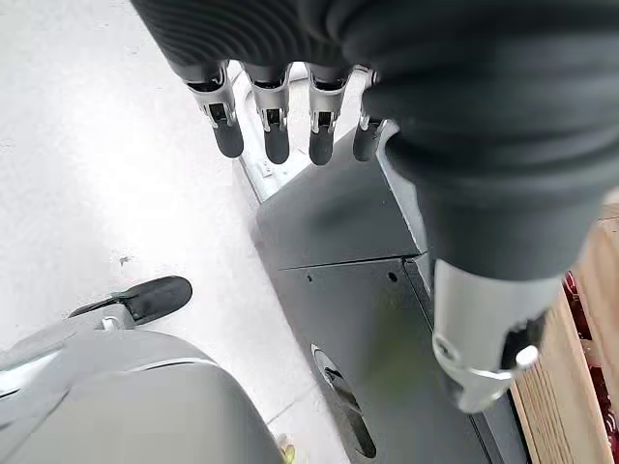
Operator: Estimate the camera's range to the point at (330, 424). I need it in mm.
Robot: 622 mm
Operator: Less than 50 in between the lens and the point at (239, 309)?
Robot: Yep
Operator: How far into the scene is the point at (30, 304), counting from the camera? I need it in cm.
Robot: 46.5 cm
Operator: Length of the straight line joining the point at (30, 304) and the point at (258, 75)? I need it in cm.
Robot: 56.1 cm
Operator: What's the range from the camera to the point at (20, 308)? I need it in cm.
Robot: 45.9 cm
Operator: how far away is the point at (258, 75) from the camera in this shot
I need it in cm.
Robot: 12.5 cm
